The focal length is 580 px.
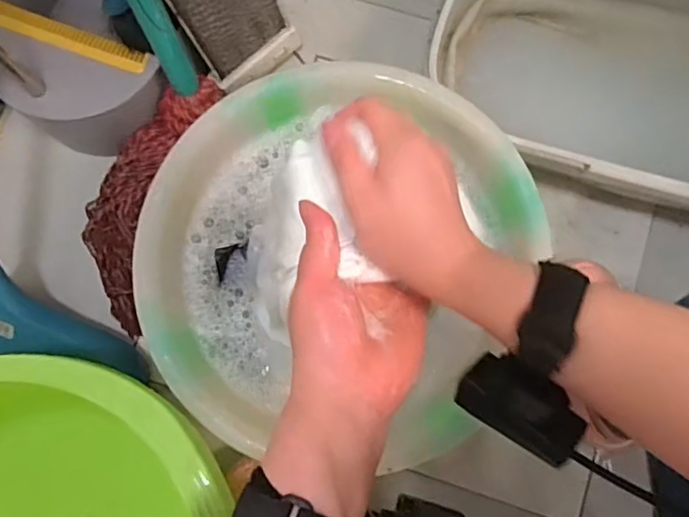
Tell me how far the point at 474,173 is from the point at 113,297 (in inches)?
18.77

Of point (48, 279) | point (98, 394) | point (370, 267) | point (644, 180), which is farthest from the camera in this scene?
point (48, 279)

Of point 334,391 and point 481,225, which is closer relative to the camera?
point 334,391

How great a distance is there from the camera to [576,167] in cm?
63.7

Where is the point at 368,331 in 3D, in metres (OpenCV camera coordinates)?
(0.013, 0.039, 0.311)

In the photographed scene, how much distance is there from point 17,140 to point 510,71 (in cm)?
68.2

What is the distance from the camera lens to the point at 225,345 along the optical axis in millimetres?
666

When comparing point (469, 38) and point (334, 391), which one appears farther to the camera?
point (469, 38)

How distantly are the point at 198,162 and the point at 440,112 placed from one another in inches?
11.03

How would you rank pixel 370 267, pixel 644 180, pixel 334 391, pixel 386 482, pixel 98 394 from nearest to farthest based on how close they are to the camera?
pixel 334 391 < pixel 370 267 < pixel 98 394 < pixel 644 180 < pixel 386 482

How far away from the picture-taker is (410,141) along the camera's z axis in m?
0.31

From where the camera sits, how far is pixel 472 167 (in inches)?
26.53

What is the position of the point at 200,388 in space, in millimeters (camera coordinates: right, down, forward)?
(-151, 136, 611)

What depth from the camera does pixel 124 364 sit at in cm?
73.3

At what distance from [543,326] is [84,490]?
703 millimetres

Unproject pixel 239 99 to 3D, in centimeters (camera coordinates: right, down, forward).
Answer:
(-11.7, -17.8, 65.3)

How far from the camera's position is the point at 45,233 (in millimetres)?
793

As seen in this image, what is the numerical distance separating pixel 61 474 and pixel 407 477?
0.45 m

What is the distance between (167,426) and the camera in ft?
1.80

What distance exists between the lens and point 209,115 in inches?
25.63

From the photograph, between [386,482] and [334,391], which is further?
[386,482]

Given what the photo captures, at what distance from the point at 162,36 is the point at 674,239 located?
732 mm

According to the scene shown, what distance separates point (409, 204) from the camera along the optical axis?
0.30 metres
